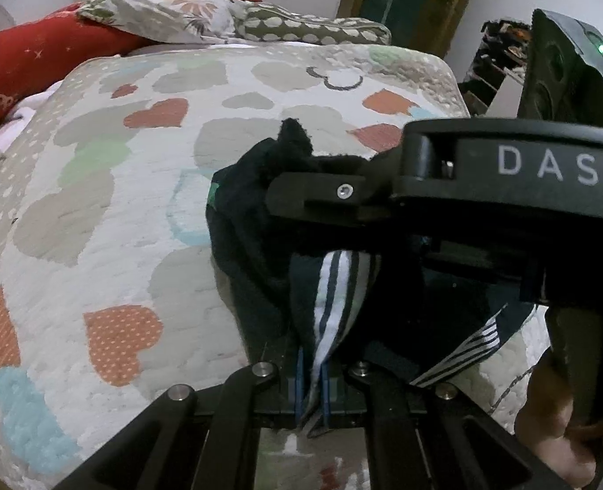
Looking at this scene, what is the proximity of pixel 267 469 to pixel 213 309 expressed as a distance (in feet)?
0.35

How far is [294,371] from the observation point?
0.274ft

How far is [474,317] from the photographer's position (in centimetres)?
16.0

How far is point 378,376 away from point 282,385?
0.03 meters

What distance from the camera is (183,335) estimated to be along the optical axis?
15.1 cm

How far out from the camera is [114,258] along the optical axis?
0.554ft

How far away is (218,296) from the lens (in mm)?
171

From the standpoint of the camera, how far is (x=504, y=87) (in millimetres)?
1084

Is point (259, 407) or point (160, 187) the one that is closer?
point (259, 407)

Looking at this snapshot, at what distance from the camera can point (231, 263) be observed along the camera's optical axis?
0.472 ft

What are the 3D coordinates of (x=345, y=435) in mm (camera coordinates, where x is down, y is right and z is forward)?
(118, 26, 135)

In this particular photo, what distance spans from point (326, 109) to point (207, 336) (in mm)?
324

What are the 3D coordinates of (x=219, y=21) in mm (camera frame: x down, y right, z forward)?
(-588, -225, 509)

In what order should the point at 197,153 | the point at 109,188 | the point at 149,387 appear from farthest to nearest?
the point at 197,153
the point at 109,188
the point at 149,387

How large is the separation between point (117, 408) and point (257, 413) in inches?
4.77

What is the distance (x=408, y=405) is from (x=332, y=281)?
0.05 metres

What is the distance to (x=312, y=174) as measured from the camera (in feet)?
0.31

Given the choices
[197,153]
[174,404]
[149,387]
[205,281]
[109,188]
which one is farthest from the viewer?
[197,153]

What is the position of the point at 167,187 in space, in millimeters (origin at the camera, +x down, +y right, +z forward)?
(-51, -119, 216)

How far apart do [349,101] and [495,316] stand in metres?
0.35

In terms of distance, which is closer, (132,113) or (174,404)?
(174,404)

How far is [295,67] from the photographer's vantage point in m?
0.42

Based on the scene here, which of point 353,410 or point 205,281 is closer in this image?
point 353,410
